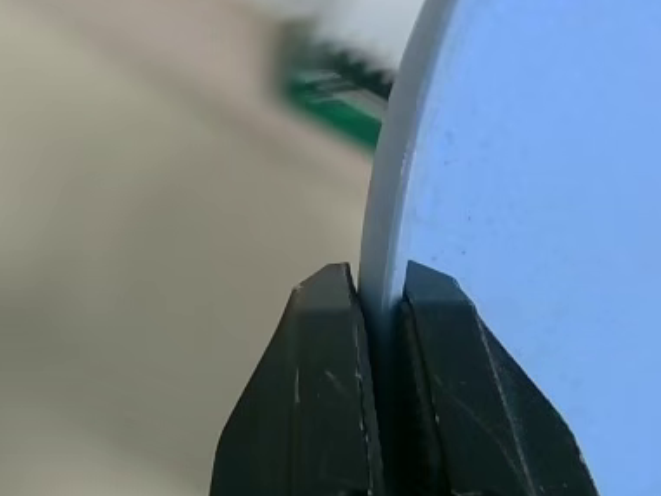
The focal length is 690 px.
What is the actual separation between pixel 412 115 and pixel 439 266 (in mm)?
36

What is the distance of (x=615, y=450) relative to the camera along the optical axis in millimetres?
147

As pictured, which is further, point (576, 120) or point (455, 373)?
point (576, 120)

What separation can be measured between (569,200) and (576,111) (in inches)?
0.67

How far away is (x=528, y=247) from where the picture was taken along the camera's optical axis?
12.5 cm

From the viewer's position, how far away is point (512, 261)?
0.122m

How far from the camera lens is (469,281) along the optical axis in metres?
0.116

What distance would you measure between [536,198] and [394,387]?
0.061 meters

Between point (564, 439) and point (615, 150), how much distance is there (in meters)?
0.088

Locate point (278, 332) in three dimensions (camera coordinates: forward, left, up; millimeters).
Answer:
(79, 6, -10)

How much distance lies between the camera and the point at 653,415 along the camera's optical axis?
0.156 meters

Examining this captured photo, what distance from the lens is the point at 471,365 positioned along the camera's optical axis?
0.073m

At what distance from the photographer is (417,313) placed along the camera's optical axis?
0.079 meters

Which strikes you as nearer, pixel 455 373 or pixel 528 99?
pixel 455 373

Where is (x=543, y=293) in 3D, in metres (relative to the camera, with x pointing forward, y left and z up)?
(0.128, -0.039, -0.008)

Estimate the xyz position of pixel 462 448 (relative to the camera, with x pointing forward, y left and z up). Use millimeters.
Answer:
(64, -12, -19)

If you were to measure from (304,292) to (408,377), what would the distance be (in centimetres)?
1.9

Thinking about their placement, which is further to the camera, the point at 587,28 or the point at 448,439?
the point at 587,28

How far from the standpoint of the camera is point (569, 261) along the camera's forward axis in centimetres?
13.2

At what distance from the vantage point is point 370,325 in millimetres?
83

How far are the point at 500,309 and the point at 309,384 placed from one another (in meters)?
0.060
